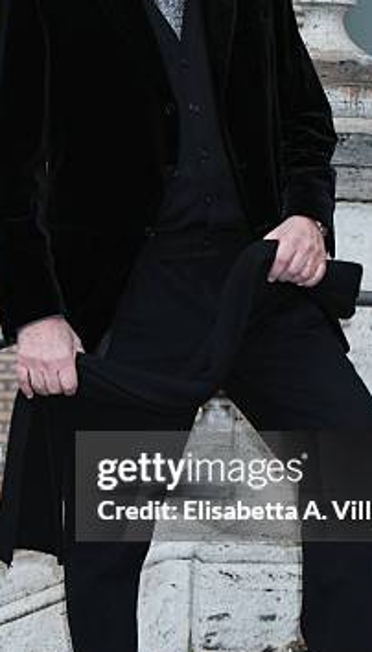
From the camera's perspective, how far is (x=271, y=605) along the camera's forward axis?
11.8ft

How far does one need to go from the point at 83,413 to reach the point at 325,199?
0.62m

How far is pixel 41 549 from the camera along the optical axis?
9.56ft

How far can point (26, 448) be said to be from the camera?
2.92 metres

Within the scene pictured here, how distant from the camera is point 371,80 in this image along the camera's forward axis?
3799 millimetres

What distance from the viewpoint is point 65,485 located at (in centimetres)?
284

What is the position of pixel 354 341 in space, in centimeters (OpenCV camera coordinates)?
(40, 4, 375)

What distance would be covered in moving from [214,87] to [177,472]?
70 cm

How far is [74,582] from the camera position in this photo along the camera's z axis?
281 cm

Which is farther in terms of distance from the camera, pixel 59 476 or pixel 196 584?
pixel 196 584

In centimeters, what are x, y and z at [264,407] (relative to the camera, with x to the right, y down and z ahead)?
(14, 15, 292)

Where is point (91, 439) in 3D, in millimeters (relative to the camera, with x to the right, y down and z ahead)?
(-166, 198, 2808)

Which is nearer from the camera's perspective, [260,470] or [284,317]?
[284,317]

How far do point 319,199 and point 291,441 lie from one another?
1.49 feet

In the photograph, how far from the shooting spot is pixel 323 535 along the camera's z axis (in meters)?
2.90

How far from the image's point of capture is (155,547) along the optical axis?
356 cm

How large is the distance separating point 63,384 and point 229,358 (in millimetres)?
291

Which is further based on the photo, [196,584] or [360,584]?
[196,584]

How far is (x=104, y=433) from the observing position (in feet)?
9.19

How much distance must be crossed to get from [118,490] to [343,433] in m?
0.42

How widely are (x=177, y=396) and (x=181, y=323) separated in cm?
15
